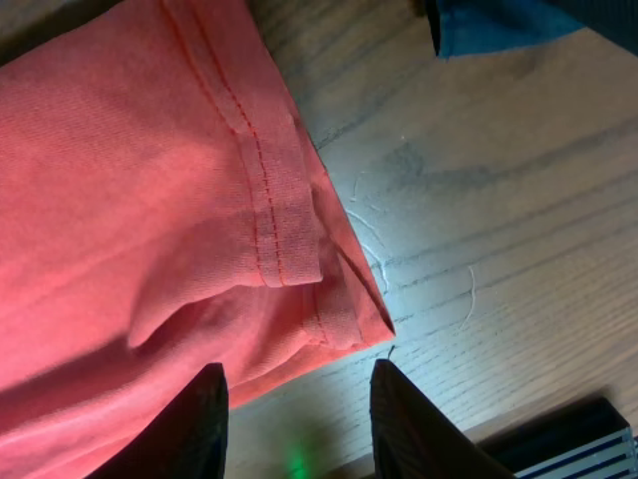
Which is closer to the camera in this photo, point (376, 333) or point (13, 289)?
point (13, 289)

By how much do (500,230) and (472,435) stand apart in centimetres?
14.1

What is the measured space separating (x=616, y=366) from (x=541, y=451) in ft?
0.211

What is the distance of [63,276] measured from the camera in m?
0.153

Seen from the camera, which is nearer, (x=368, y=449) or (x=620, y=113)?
(x=620, y=113)

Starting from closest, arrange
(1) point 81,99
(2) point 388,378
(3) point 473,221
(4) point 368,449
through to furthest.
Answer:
(2) point 388,378
(1) point 81,99
(3) point 473,221
(4) point 368,449

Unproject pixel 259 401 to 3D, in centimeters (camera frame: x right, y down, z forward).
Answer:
(-3.0, 8.1, 21.5)

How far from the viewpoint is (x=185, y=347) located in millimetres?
173

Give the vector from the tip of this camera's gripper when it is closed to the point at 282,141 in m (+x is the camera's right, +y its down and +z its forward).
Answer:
(-0.007, -0.066, 0.044)

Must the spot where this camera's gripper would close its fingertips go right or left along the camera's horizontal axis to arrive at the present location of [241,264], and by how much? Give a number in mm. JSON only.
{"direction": "left", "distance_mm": 23}

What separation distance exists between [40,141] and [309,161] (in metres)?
0.085

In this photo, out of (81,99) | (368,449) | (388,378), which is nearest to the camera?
(388,378)

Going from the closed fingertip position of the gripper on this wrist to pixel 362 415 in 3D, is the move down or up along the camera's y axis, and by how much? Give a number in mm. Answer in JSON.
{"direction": "down", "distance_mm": 60}

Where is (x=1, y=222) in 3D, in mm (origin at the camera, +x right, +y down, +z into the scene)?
(-107, -6, 138)

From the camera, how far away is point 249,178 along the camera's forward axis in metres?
0.144

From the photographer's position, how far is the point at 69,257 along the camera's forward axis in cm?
14.9

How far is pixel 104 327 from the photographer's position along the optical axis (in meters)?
0.167

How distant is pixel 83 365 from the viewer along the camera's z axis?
17.3 cm

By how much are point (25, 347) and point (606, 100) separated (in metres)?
0.242

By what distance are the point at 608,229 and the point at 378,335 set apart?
11.1 centimetres

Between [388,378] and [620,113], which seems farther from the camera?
[620,113]

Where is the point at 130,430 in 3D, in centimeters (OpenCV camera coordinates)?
(-8.8, 8.9, 19.6)

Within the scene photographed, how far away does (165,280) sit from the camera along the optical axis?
0.520ft

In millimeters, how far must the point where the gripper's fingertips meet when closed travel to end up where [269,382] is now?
113

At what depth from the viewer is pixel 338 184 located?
0.161 m

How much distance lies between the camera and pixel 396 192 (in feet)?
0.550

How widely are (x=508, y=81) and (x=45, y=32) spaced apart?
0.491 ft
